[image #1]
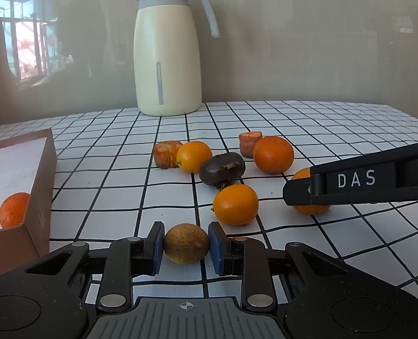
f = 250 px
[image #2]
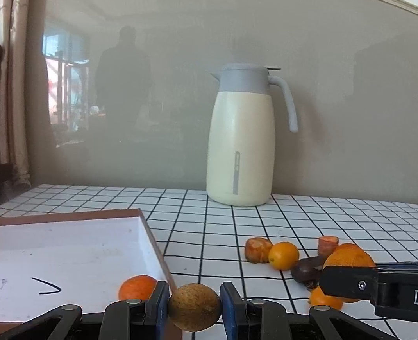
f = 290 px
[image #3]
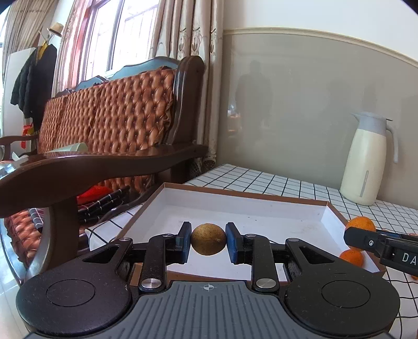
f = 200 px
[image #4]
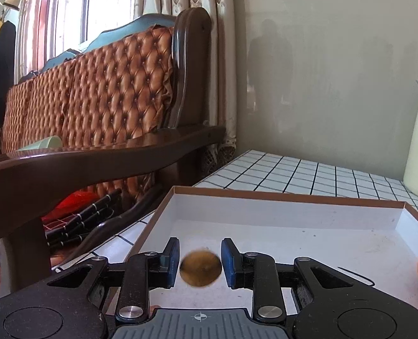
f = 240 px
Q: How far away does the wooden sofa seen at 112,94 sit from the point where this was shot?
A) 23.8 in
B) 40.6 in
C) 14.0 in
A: A)
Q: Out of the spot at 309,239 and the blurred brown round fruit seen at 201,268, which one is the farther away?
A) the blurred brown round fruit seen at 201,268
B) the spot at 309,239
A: B)
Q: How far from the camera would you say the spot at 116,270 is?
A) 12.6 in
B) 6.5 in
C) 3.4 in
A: C)
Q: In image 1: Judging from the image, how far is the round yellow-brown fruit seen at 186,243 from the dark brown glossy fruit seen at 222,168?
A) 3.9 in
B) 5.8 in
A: A)
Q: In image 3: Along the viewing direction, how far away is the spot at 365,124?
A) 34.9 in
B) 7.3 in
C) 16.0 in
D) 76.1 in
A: C)
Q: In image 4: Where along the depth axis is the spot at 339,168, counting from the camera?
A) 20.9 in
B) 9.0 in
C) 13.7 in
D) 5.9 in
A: A)
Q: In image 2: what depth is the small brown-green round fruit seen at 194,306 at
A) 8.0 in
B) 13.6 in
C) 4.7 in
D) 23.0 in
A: C)
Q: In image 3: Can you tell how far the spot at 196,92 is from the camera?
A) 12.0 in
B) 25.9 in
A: B)
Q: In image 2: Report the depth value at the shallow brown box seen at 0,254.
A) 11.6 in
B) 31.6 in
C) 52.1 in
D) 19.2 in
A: A)
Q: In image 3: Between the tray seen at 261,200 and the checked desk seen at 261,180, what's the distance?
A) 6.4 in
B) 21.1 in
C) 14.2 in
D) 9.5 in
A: D)
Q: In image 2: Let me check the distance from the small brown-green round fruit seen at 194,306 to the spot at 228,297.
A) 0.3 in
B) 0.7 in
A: B)
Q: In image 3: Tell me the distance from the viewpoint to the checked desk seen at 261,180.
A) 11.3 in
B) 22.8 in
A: B)
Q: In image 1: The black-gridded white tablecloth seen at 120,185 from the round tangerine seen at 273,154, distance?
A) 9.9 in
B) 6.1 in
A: B)
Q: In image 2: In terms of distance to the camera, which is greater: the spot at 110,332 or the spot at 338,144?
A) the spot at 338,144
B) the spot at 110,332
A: A)
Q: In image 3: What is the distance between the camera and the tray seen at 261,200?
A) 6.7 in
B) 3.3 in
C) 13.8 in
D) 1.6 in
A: C)
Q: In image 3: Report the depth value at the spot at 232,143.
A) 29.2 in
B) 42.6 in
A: A)
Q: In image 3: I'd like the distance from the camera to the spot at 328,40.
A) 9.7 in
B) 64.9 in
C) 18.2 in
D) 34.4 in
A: C)
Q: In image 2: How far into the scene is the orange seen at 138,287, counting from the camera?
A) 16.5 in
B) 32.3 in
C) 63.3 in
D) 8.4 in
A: D)
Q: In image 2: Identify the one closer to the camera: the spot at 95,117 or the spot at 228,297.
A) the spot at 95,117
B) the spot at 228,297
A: B)
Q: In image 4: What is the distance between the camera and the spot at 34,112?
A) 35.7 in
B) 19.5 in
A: A)
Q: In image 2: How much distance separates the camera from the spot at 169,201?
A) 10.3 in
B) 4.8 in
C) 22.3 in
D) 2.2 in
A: C)
